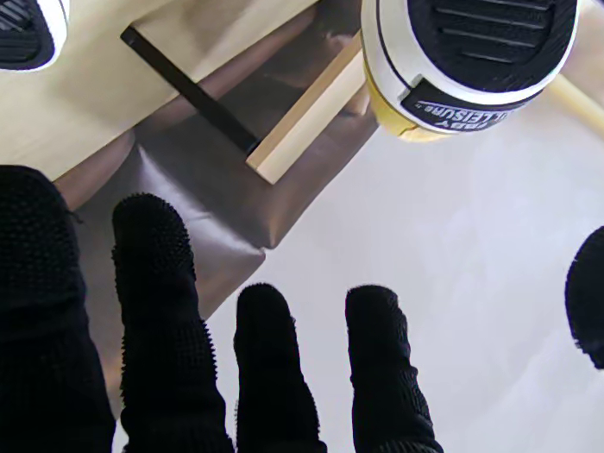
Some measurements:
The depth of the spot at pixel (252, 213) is 567 millimeters.
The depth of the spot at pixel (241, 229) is 555 millimeters.
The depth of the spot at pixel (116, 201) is 520 millimeters.
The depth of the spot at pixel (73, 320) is 86 millimeters.
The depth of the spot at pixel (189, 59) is 559 millimeters.
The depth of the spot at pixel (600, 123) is 856 millimeters.
